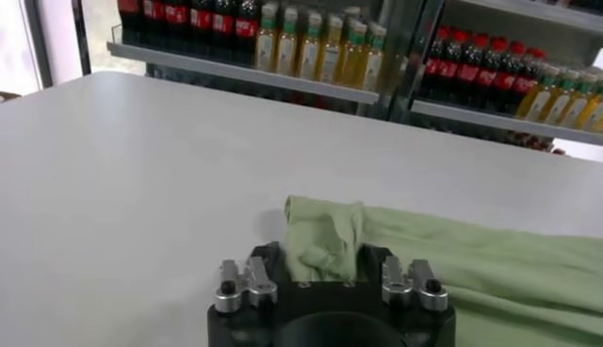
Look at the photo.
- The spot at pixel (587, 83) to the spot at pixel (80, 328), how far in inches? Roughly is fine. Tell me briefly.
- About 59 inches.
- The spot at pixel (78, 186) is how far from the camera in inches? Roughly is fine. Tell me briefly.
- Looks like 10 inches.
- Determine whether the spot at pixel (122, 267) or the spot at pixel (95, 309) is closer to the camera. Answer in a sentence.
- The spot at pixel (95, 309) is in front.
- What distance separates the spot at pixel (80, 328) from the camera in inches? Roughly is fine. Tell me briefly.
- Approximately 7 inches.
